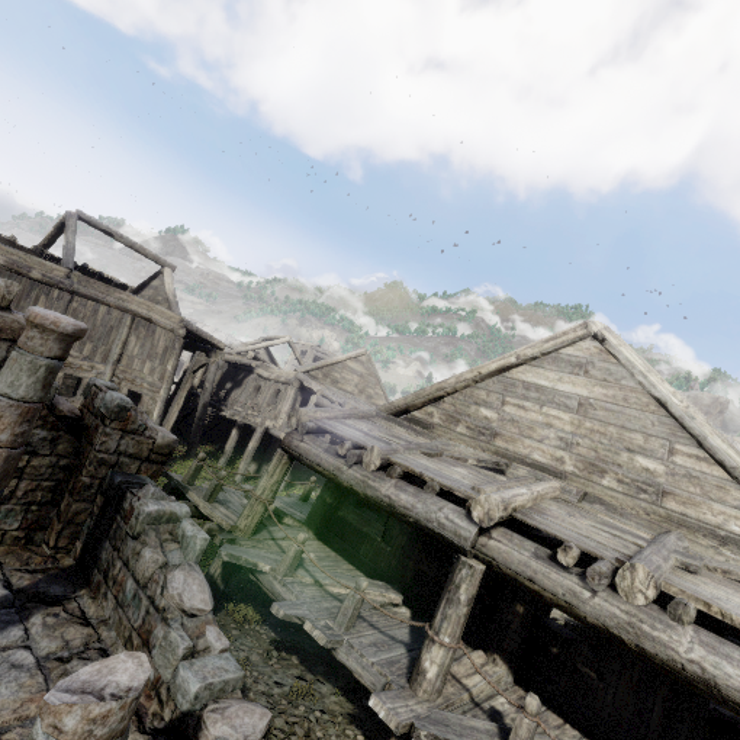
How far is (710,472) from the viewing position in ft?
23.3

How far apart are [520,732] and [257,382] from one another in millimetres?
24750

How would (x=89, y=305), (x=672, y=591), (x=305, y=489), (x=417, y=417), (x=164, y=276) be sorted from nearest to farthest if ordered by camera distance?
(x=672, y=591), (x=417, y=417), (x=305, y=489), (x=89, y=305), (x=164, y=276)

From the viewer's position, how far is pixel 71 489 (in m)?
8.01

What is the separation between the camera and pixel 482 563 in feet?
21.4

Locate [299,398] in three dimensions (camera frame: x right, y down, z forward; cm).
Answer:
(-394, 158, 2609)

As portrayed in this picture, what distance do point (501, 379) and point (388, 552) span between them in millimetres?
4239

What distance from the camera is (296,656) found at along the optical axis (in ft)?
28.3

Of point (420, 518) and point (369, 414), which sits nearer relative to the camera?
point (420, 518)

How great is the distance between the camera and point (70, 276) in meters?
17.7

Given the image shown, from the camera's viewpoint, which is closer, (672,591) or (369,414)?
(672,591)

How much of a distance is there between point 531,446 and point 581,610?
12.1 ft

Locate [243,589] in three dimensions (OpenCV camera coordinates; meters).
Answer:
(-2.90, 5.02, 10.82)

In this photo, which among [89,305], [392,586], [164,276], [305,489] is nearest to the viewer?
[392,586]

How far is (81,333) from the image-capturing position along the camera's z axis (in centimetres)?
524

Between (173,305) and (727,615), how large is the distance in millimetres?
21583

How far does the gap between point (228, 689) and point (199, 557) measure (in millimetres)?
1868

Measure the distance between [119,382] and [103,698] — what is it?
18790 mm

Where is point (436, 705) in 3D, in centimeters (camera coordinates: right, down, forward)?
(83, 419, 600)

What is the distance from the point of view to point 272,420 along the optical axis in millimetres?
25676

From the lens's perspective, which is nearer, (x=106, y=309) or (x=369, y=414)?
(x=369, y=414)

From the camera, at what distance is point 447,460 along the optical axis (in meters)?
8.61

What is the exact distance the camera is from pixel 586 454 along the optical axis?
827cm
